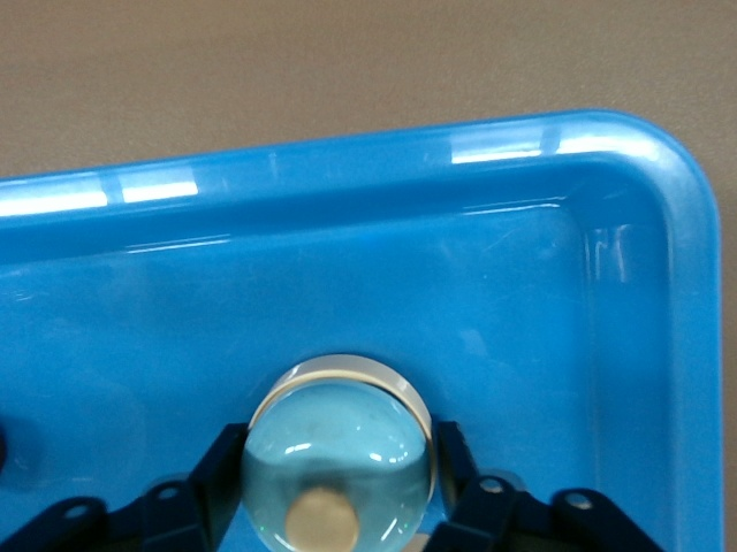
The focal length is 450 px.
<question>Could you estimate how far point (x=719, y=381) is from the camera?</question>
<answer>4.9 inches.</answer>
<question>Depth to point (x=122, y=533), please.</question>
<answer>4.0 inches.</answer>
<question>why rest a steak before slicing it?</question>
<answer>Resting helps it hold onto more of its juices when you cut it.</answer>
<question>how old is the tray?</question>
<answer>Can't tell from the photo.</answer>
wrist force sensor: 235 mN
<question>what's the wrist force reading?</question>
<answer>The wrist force sensor reads 235 mN.</answer>
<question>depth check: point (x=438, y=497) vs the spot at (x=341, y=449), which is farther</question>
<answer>Point (x=438, y=497).</answer>
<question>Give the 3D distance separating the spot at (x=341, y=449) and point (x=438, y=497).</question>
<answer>2.5 inches.</answer>
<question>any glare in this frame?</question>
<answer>Yes, bright reflections on shiny surfaces.</answer>
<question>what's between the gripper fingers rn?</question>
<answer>A shiny, round light-blue object with a cream rim and a cream knob-like spot.</answer>
